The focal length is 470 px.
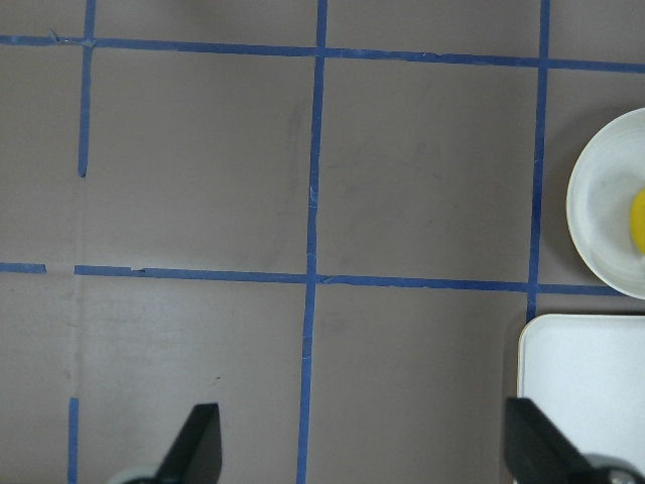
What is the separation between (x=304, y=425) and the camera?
1.649 feet

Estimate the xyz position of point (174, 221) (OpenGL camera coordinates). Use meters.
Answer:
(-0.157, 0.023, -0.492)

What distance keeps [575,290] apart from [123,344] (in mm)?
486

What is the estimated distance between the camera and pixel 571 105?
494mm

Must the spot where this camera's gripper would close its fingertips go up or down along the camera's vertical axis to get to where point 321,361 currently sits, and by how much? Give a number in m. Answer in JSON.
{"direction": "down", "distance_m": 0.068}

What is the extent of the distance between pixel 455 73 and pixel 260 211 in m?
0.250

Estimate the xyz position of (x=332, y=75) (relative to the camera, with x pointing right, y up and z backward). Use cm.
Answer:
(0.9, 17.6, -48.8)

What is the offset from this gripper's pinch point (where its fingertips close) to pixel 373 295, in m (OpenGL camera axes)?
(0.041, 0.002, -0.338)

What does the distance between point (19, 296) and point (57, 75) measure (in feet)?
0.774

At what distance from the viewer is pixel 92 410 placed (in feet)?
1.632

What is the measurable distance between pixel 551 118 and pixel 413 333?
0.887 feet

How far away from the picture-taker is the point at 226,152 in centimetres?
49.0

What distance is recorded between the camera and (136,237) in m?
0.492

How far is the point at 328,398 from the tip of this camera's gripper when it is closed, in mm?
358

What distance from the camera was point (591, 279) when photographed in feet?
1.642

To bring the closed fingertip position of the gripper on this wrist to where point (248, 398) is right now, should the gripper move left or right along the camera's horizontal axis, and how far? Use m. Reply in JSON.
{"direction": "left", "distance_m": 0.093}

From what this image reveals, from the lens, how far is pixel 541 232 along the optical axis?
1.635ft

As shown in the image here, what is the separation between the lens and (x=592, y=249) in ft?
1.615

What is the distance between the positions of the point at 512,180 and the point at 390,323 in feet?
0.652

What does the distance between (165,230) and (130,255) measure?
0.150 feet

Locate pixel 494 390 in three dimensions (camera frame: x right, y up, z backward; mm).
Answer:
(184, -159, -503)

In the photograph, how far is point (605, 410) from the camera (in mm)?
502
